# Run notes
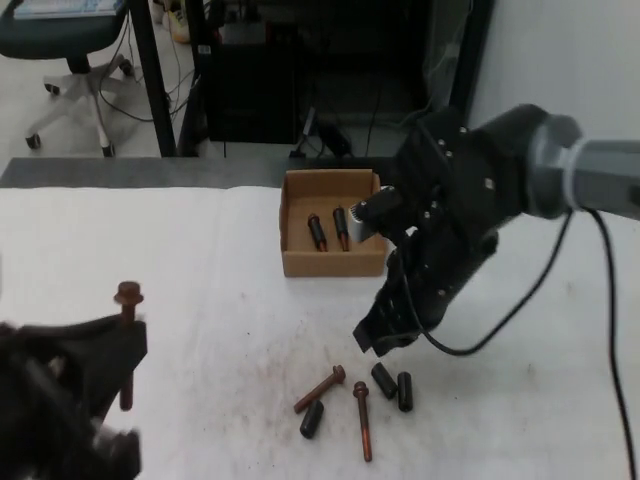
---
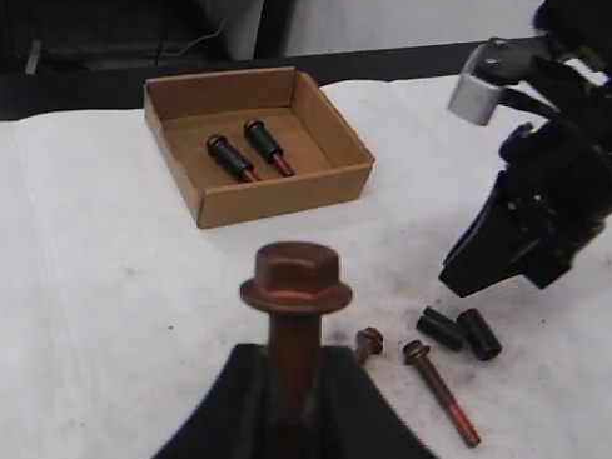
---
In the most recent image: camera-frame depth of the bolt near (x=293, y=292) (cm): 10.5
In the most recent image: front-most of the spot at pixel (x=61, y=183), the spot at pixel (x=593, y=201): spot at pixel (x=593, y=201)
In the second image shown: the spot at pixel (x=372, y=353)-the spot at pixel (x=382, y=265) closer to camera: spot at pixel (x=372, y=353)
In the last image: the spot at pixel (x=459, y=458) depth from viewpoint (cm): 39.1
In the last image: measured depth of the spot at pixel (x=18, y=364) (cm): 36.6
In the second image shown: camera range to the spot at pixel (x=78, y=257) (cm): 43.3
